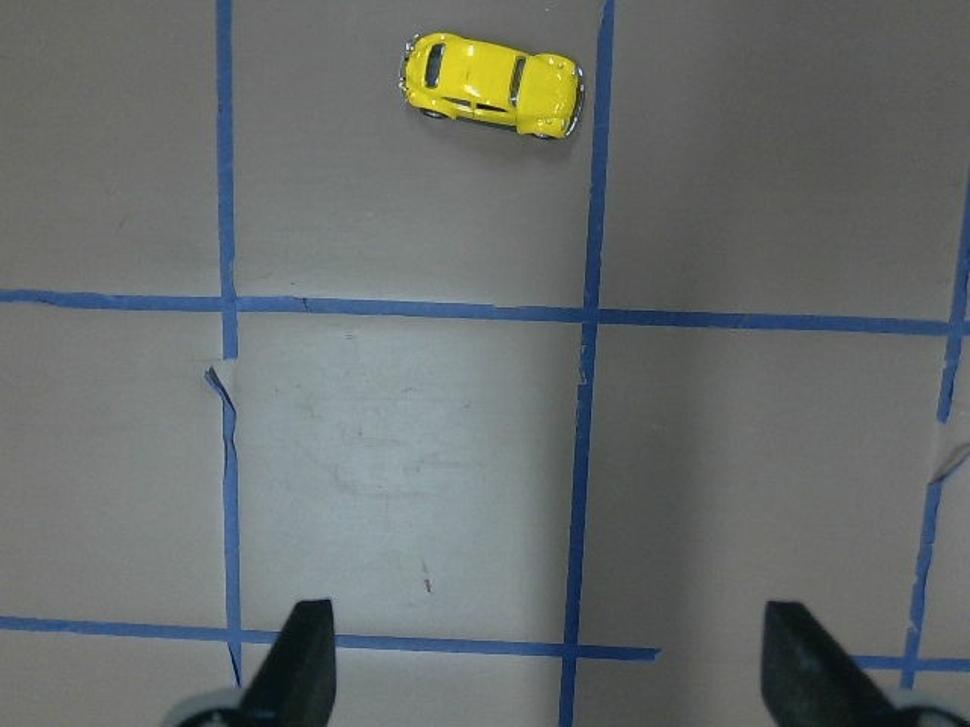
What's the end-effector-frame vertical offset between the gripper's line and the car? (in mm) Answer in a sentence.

Go 201 millimetres up.

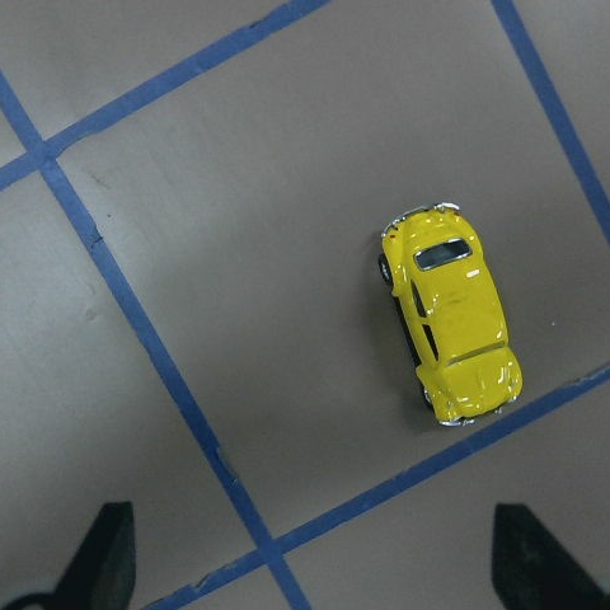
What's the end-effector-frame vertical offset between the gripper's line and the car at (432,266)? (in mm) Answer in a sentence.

Go 63 millimetres up.

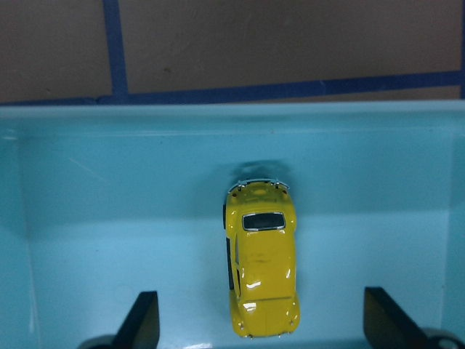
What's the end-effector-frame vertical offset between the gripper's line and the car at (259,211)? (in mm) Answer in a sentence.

Go 32 millimetres up.

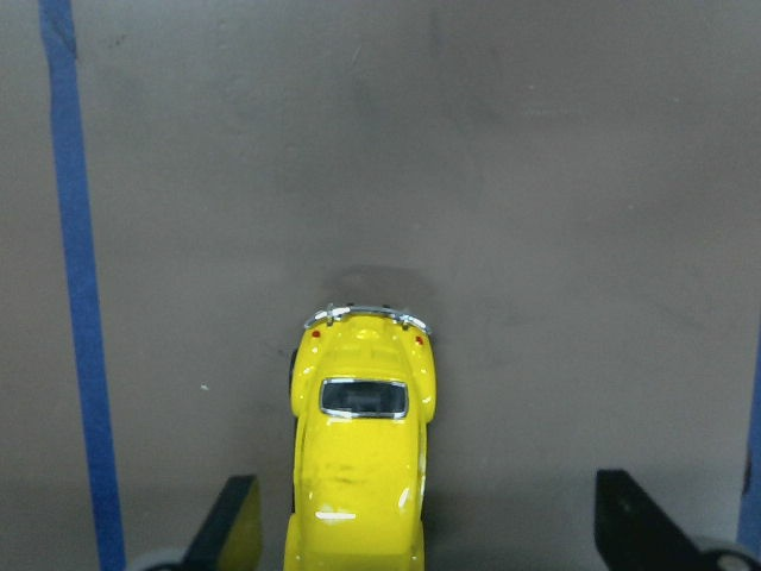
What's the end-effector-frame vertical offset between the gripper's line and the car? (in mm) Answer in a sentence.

Go 31 millimetres up.

